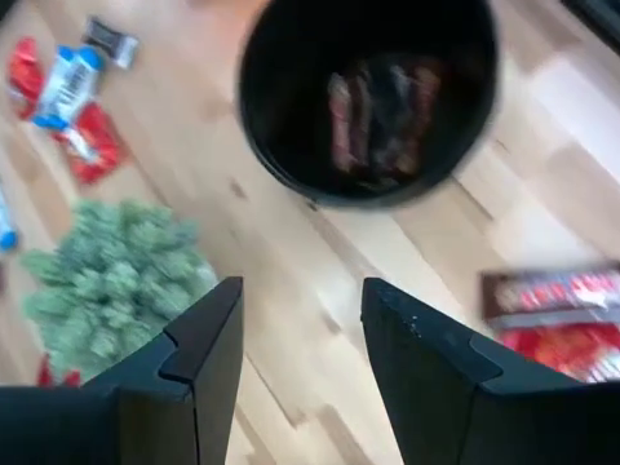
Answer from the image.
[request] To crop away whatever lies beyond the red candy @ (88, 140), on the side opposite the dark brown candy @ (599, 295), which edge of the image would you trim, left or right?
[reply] left
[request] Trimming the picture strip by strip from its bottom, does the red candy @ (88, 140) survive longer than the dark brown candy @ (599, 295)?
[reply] yes
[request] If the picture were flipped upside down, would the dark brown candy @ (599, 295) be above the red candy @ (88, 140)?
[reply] yes
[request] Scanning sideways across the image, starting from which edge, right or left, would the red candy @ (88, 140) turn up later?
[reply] right
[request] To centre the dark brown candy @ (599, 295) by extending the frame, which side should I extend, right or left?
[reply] right
